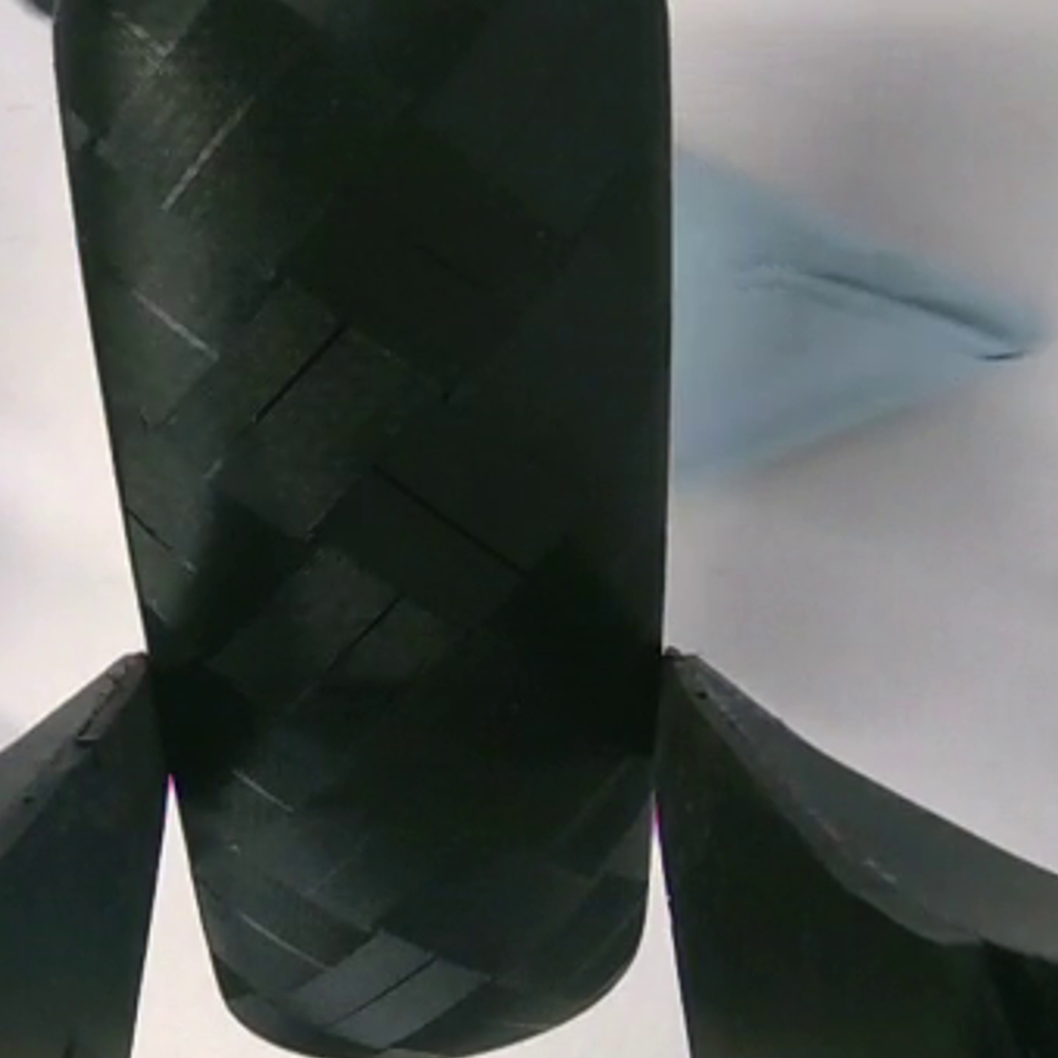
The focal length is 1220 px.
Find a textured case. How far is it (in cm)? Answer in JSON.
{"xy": [366, 17], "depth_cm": 10.6}
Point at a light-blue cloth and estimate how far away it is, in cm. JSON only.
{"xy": [816, 335], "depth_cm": 23.1}
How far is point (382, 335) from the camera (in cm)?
11.5
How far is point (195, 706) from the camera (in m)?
0.134
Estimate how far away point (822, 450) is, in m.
0.232
